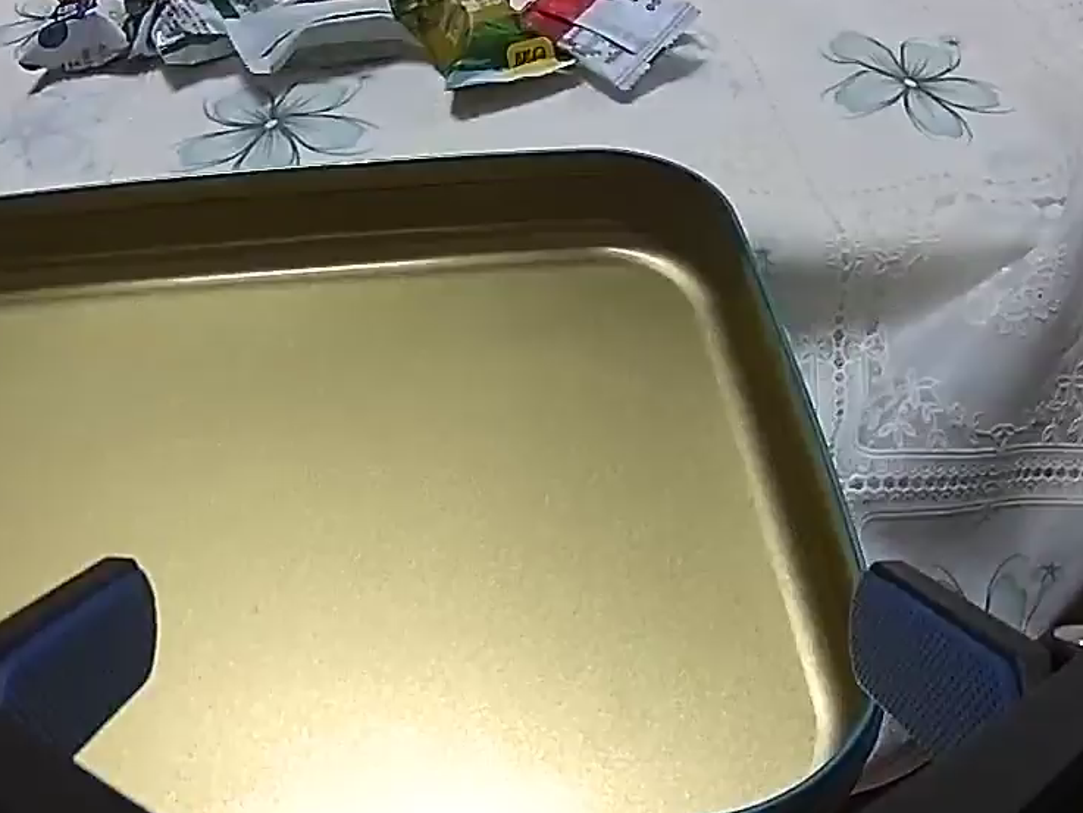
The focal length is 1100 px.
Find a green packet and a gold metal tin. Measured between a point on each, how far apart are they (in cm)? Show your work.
Green packet: at (465, 22), depth ≈ 41.1 cm
Gold metal tin: at (456, 460), depth ≈ 27.6 cm
Offset across the image ≈ 14.7 cm
Depth offset = 41.1 - 27.6 = 13.5 cm
Straight-line distance = √(offset across the image² + depth offset²) = √(14.7² + 13.5²) = 20.0 cm
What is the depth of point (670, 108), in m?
0.407
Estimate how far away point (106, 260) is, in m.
0.330
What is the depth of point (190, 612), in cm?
24.3
